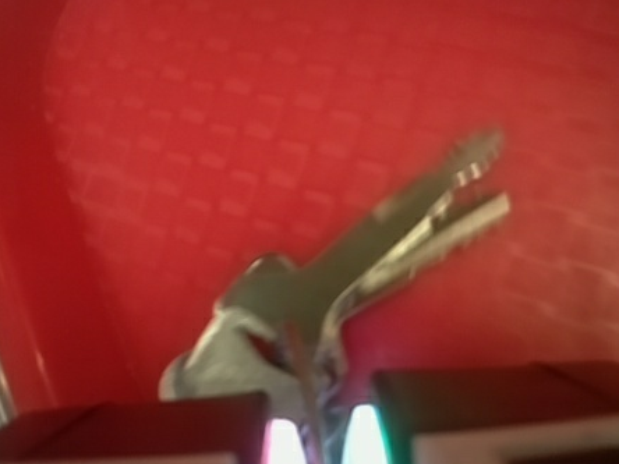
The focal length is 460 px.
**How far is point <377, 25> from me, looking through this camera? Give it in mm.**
87 millimetres

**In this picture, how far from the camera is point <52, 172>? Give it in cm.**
10.0 centimetres

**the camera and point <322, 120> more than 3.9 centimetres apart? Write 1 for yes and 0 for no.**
1

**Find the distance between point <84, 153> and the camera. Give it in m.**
0.101 metres

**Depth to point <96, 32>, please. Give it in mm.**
104 millimetres

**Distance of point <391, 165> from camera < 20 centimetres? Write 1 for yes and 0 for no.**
1

